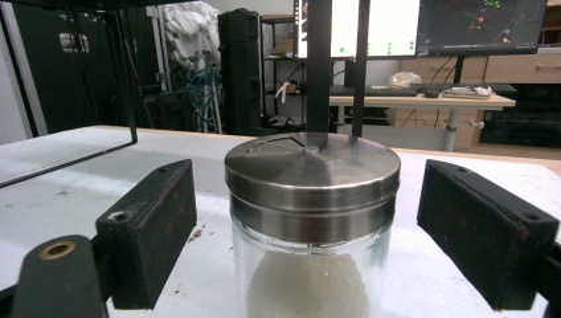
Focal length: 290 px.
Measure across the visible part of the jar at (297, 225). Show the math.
Real size: about 4.2 cm
Endpoints: (232, 225), (390, 225)
Size in the image = 390 - 232 = 158 px
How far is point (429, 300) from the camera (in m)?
0.158
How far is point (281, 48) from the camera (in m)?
3.051
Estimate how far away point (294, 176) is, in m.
0.066
